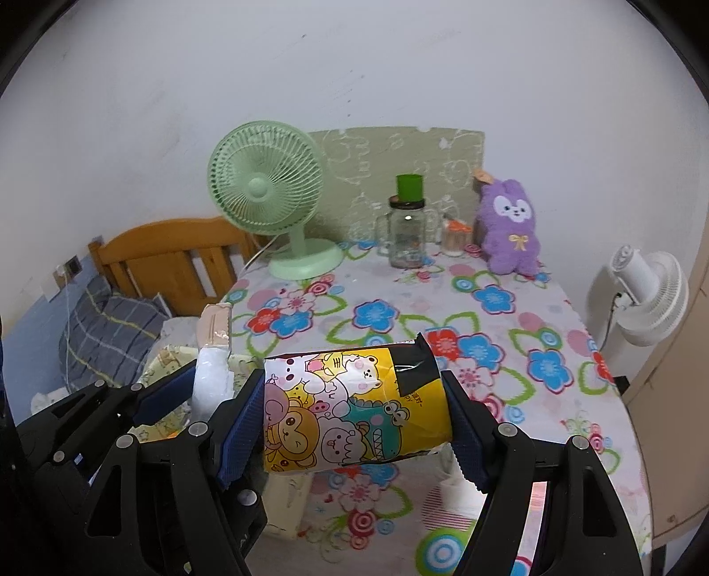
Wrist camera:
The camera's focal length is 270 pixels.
[request] In this picture, how far from the camera is point column 296, row 162 in inches? Use a full sentence.
[reply] Point column 296, row 162 appears at a camera distance of 15.1 in.
[request] I need the actual distance from point column 517, row 302 to point column 461, row 213, not the on-screen one. (in inches) Use a full sentence.
[reply] As the crow flies, point column 517, row 302 to point column 461, row 213 is 10.7 in.
[request] Hey, which is nearer the camera, point column 185, row 276 or point column 395, row 145? Use a full sentence.
[reply] Point column 185, row 276 and point column 395, row 145 differ in depth, and the closer of them is point column 395, row 145.
[request] i need the depth for point column 241, row 453
(in inches) Use a full sentence.
[reply] Measured from the camera, point column 241, row 453 is 3.0 in away.
[request] What's the spatial distance between point column 241, row 453 and point column 185, row 276 in inches? Use a full sentence.
[reply] Point column 185, row 276 lies at a distance from point column 241, row 453 of about 36.0 in.
[request] I need to know: is point column 313, row 162 over 37 in from the camera? True or false?
[reply] False.
[request] Along the viewing direction, how far away is point column 461, row 213 in inches? Tell me briefly.
[reply] Point column 461, row 213 is at a depth of 23.4 in.
